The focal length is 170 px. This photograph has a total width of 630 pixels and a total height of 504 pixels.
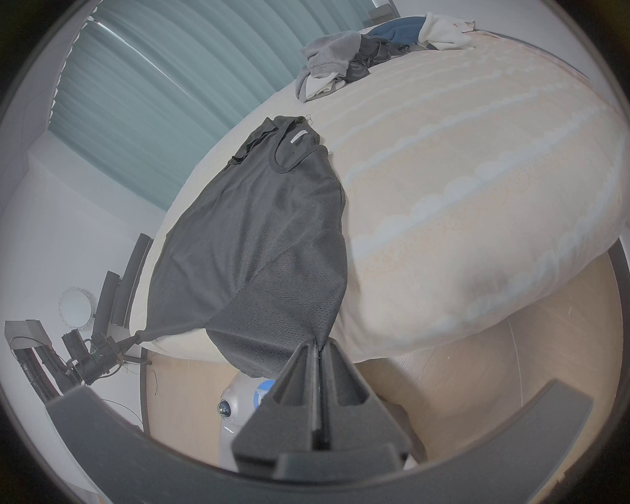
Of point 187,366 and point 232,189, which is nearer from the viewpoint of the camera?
point 232,189

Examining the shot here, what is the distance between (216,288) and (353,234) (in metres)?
0.18

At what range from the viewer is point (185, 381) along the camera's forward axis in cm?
78.1

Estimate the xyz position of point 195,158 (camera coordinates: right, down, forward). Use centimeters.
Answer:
(-129.5, -100.4, 146.0)

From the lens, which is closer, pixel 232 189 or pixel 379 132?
pixel 379 132

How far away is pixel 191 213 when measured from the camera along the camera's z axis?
391 millimetres

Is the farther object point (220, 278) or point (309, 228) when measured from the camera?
point (220, 278)

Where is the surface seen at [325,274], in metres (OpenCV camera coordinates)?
(0.007, 0.014, 0.110)

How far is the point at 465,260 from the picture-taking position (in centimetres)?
7.7

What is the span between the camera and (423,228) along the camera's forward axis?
0.318 ft

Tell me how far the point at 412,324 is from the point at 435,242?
0.05 metres

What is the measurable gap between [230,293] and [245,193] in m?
0.16

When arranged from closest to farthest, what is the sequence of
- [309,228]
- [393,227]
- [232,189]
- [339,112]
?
[393,227]
[309,228]
[339,112]
[232,189]

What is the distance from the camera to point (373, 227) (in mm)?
118

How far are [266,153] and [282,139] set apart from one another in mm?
44

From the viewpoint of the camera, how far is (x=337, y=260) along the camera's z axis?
0.11 meters

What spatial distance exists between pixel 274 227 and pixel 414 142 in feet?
0.54

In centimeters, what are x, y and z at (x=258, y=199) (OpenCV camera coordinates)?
(-7.7, -7.3, 22.2)

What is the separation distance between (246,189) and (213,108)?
1.64m

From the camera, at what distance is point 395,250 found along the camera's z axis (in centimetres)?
10.3

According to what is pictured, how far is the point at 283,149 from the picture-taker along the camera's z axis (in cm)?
25.2

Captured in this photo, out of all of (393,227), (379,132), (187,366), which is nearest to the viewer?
(393,227)

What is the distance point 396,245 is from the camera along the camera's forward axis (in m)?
0.10
